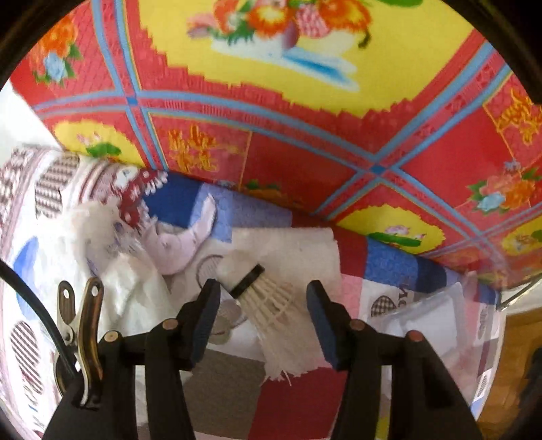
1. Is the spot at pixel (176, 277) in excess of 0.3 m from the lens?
No.
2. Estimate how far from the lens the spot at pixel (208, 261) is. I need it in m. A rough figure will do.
0.14 m.
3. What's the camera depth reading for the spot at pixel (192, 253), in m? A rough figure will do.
0.14 m.
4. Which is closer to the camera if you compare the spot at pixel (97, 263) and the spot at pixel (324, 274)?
The spot at pixel (97, 263).
